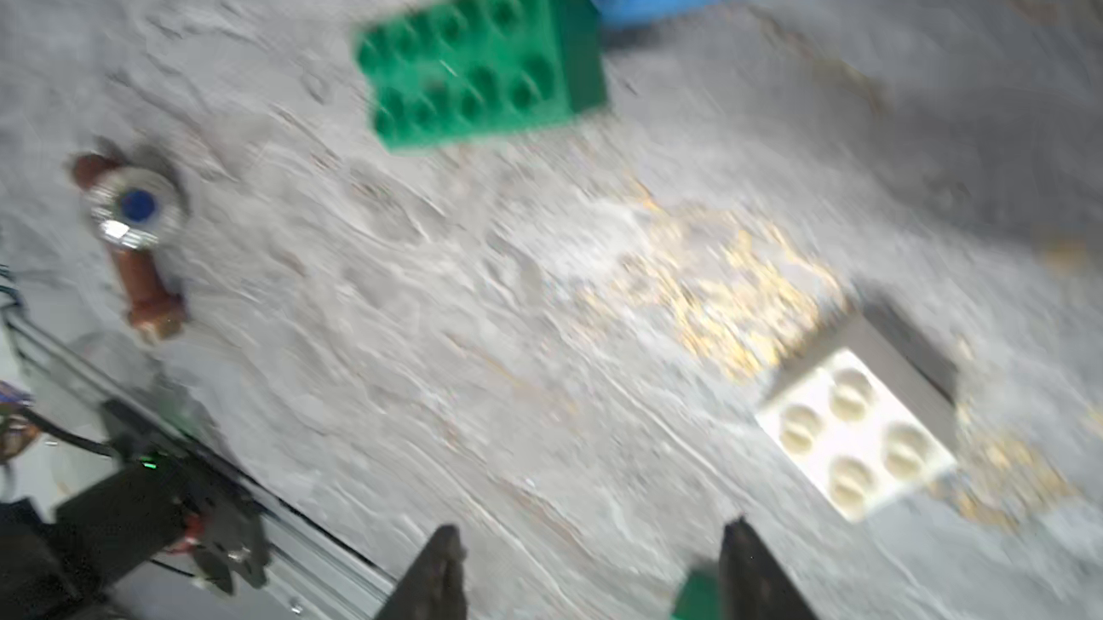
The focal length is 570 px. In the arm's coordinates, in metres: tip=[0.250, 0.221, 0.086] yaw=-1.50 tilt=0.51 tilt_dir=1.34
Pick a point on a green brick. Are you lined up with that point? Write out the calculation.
Green brick: at (478, 64)
Going straight down, the gripper lands at: (739, 334)
Offset right in the picture ~ -0.055 m
Offset up in the picture ~ 0.071 m
Picture right, in the arm's axes = (cos(yaw), sin(yaw)) = (cos(-1.50), sin(-1.50)) = (0.071, -0.997)
Picture up, in the arm's axes = (-sin(yaw), cos(yaw)) = (0.997, 0.071)
Move = offset right * picture right + offset up * picture up = -0.055 * (0.071, -0.997) + 0.071 * (0.997, 0.071) = (0.067, 0.060) m
New position = tip + move = (0.250, 0.221) + (0.067, 0.060) = (0.317, 0.281) m
Distance to move = sqrt(0.067**2 + 0.060**2) = 0.090 m
Lined up (within 0.02 m)? 0.090 >= 0.02, so no
